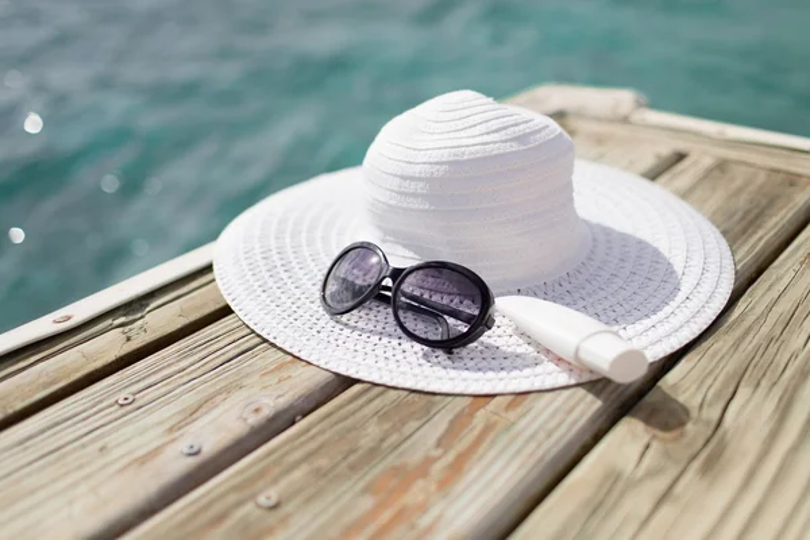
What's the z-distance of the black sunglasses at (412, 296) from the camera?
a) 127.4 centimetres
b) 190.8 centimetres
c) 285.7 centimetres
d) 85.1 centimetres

d

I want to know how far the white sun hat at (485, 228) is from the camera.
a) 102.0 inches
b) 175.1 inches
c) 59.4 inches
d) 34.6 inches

d

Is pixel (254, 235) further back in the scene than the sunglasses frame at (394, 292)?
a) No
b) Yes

b

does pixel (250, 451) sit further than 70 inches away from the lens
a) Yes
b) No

b

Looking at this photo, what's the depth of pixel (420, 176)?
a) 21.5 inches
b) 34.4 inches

b

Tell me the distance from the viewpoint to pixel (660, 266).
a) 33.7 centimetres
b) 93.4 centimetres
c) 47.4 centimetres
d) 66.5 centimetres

b

